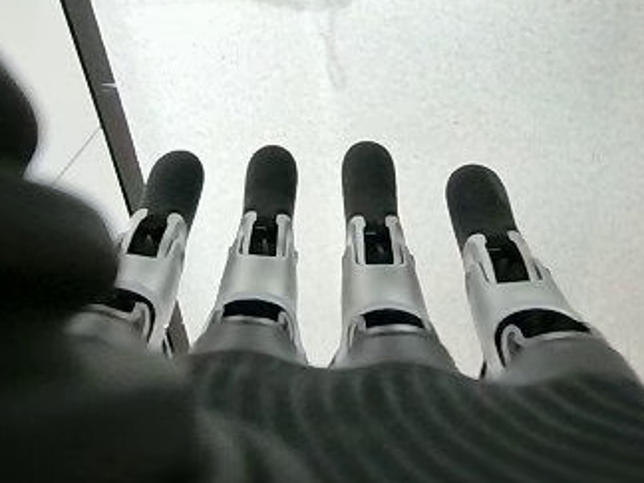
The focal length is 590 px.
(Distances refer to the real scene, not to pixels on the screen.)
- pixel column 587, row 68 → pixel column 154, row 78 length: 45.3 centimetres
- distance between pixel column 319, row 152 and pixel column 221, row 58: 15.7 centimetres
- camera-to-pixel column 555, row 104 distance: 61.3 centimetres
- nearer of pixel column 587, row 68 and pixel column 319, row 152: pixel column 587, row 68
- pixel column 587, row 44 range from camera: 57.0 centimetres
